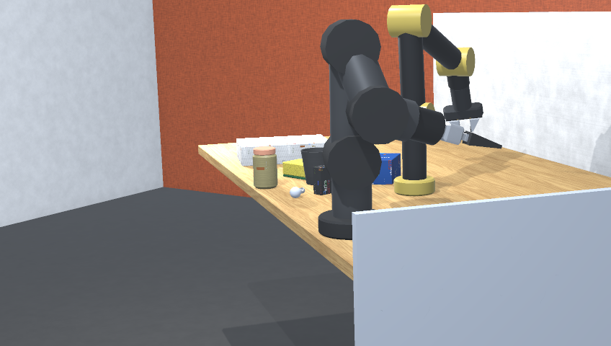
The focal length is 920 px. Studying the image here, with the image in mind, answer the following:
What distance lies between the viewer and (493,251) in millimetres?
1612

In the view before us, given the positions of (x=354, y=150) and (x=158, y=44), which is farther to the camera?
(x=158, y=44)

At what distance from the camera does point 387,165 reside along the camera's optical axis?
228.7 centimetres

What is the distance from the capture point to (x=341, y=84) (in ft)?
5.721

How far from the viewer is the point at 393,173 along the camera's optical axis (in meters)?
2.311

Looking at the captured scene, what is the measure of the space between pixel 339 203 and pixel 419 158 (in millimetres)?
427

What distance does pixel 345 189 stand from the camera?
1777 mm

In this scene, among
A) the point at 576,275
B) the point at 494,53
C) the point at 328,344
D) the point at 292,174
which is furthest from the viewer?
the point at 328,344

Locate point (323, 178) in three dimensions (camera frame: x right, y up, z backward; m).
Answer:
(0.044, -0.013, -2.191)

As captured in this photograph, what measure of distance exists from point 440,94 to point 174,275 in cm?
156.9

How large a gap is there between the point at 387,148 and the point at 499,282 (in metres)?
1.281

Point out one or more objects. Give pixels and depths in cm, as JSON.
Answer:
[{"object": "jar", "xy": [264, 167], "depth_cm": 227.4}]

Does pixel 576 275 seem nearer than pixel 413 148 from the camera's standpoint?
Yes

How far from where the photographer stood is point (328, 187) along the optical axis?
2.205m

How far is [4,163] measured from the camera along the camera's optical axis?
5170mm

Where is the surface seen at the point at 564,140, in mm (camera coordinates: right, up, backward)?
(706, 89, -2497)

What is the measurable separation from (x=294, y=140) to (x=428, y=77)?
2345 mm

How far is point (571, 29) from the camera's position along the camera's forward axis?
7.957 feet
